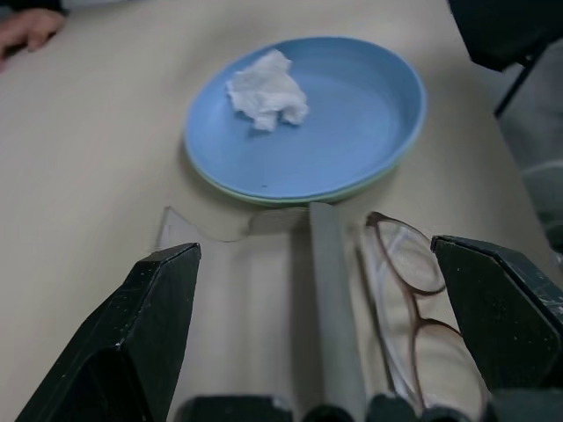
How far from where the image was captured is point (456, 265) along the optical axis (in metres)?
0.090

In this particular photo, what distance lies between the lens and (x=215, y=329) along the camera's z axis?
0.187 metres

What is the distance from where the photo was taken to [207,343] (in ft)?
0.601

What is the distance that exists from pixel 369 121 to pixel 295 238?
4.51 inches

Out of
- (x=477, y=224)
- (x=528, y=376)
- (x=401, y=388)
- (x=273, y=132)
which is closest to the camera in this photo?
(x=528, y=376)

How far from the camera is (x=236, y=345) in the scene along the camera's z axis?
181mm

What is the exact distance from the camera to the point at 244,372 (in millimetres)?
173

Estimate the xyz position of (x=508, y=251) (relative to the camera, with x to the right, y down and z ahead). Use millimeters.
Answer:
(50, 9, 76)

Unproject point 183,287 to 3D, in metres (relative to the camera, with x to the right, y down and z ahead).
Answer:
(-0.025, 0.019, 0.088)

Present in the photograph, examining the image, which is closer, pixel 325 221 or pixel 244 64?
pixel 325 221

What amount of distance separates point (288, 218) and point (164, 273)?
14.1 cm

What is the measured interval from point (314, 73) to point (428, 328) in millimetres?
229

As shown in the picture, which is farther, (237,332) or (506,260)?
(237,332)

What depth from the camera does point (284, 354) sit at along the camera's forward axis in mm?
174

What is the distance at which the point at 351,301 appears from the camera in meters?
0.176

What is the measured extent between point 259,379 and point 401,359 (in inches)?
2.78

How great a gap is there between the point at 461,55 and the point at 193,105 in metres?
0.235

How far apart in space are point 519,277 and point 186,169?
0.838 feet

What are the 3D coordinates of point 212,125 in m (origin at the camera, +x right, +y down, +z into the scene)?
(-0.058, -0.074, 0.290)

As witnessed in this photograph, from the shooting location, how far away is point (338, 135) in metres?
0.265

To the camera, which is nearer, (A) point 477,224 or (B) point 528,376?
(B) point 528,376

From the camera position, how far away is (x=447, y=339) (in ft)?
0.572

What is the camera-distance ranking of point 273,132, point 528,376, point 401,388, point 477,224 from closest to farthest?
point 528,376
point 401,388
point 477,224
point 273,132
